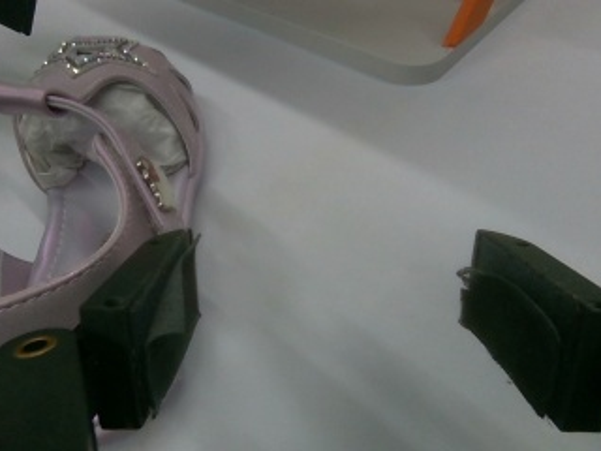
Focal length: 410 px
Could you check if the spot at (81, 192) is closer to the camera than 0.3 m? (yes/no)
yes
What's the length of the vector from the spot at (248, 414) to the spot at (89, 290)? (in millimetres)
approx 68 mm
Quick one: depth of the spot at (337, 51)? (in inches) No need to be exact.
Estimated at 9 in.
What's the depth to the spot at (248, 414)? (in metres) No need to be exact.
Approximately 0.12 m.
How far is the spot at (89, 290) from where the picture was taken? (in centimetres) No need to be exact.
It's about 8 cm away.
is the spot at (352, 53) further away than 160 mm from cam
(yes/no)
yes
